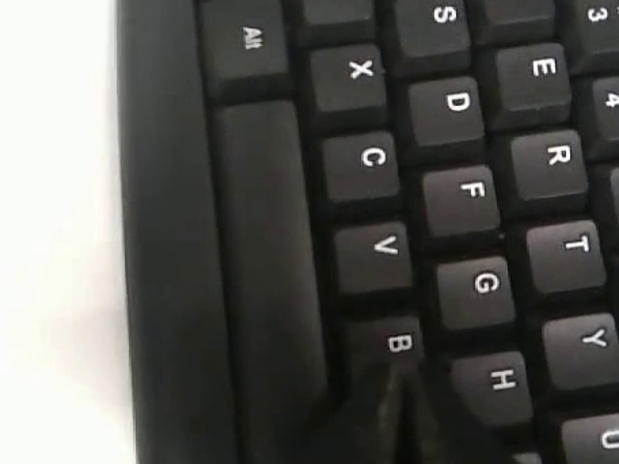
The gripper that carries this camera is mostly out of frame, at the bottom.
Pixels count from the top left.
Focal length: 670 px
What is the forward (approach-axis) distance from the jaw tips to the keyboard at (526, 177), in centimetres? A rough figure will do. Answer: Around 3 cm
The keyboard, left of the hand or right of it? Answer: Right
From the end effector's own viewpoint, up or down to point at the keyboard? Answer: Up
